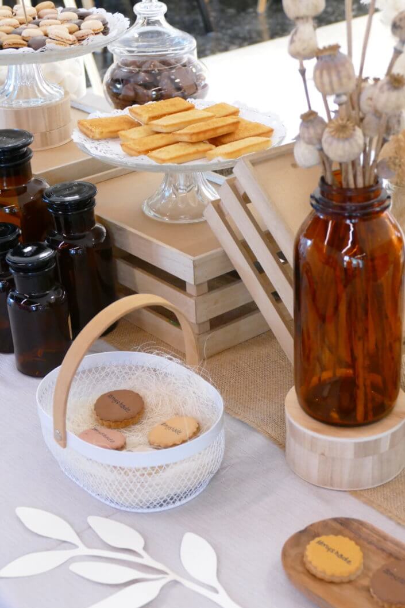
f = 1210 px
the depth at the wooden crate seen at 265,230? 1.603 metres
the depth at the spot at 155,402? 1.494 metres
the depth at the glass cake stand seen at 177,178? 1.779 metres
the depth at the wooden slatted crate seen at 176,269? 1.641 metres
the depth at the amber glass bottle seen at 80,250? 1.657 metres
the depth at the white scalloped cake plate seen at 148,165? 1.646 metres
